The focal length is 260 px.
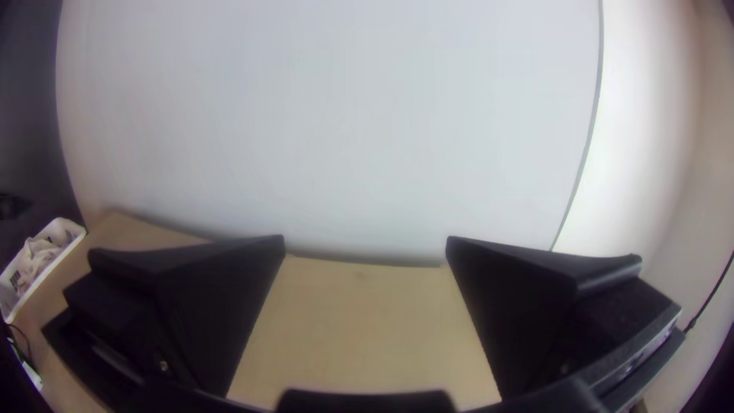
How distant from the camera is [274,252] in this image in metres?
0.10

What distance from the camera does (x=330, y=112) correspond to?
558 millimetres

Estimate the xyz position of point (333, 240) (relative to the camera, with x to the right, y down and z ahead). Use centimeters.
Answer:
(-9.1, 17.4, 68.6)

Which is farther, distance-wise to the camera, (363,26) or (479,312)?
(363,26)

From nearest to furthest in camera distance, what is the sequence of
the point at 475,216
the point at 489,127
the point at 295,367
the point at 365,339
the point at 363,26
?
the point at 295,367, the point at 365,339, the point at 363,26, the point at 489,127, the point at 475,216

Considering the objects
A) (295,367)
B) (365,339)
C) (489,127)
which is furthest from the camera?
(489,127)

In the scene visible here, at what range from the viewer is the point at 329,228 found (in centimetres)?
67.2

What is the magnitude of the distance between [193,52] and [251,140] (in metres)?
0.29

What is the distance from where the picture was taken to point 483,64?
0.50 metres

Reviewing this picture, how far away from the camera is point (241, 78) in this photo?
0.53m

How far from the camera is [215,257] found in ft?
0.20

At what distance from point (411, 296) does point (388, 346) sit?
133 millimetres

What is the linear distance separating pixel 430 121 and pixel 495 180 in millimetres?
227

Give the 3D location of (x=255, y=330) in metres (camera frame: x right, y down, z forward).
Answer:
(-0.197, 0.274, 0.374)

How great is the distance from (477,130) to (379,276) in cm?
39.0

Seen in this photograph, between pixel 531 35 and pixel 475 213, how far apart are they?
1.545ft

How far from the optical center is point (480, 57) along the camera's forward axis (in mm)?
494

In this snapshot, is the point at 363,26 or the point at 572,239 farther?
the point at 572,239

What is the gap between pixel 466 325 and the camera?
1.340 feet

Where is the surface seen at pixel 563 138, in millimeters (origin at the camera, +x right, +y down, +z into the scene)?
(514, -98, 543)

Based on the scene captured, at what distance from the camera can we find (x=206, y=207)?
2.211ft

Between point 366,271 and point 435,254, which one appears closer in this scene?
point 366,271

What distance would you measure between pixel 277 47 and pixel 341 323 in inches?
22.61
